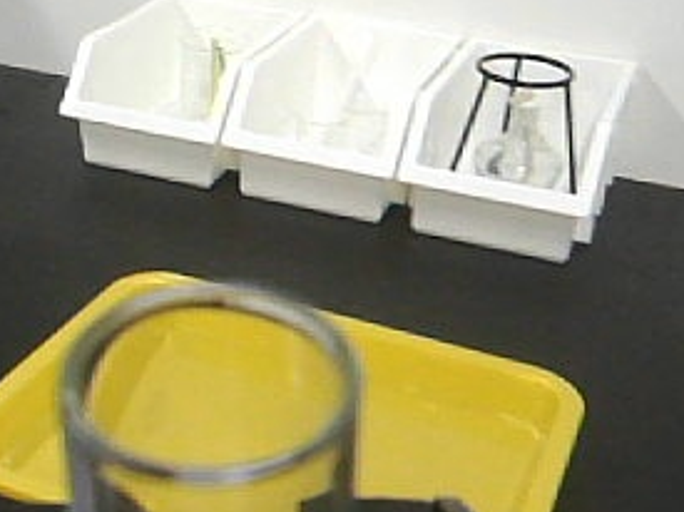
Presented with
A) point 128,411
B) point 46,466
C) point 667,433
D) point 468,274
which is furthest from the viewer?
point 468,274

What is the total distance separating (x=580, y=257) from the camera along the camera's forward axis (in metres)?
1.05

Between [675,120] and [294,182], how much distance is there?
1.196 feet

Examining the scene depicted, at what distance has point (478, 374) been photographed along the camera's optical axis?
0.82 metres

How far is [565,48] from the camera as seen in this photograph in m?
1.18

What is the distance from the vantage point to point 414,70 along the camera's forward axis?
121.8cm

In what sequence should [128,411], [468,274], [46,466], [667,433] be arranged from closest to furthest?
[128,411] → [46,466] → [667,433] → [468,274]

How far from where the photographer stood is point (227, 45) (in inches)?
49.76

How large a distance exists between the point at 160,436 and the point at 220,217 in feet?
3.16

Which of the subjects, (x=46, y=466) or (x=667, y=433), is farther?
(x=667, y=433)

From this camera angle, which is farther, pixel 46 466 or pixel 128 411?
pixel 46 466

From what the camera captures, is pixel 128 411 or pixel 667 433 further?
pixel 667 433

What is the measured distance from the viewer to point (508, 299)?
96.8 cm

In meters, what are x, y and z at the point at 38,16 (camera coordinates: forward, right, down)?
(1.331, -0.333, -0.265)

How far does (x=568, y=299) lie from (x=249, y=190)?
0.975 feet

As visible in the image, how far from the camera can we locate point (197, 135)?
106.5cm

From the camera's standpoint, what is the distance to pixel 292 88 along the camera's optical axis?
1172mm

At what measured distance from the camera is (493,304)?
0.96 meters

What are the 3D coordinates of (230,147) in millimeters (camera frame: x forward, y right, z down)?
(1067, -97, -94)

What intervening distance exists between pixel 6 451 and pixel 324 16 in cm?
64.5

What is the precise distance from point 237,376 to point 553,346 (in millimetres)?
819

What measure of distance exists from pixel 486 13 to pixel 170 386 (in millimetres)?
1118

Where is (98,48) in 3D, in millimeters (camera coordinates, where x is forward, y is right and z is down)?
(1124, -225, -193)
